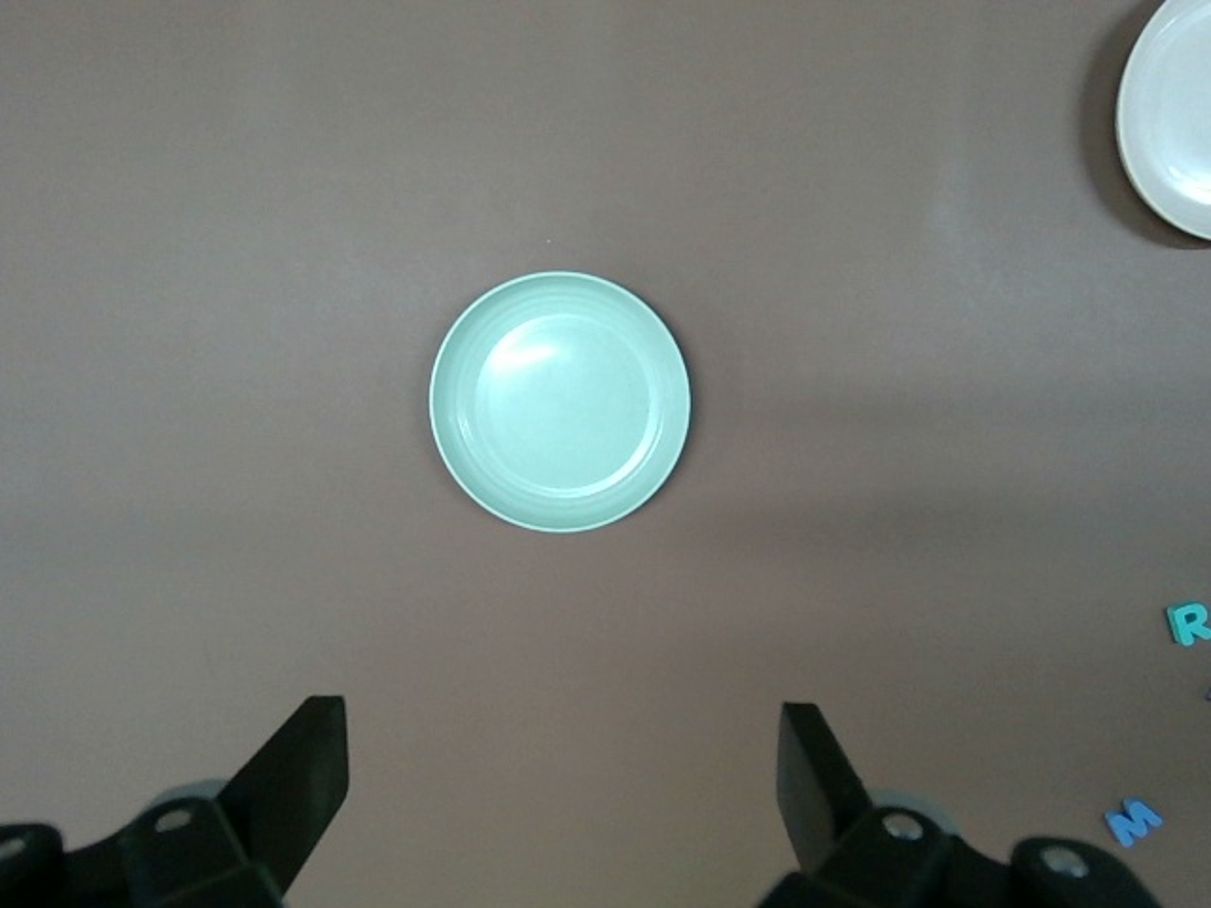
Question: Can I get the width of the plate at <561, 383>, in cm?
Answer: 19.9 centimetres

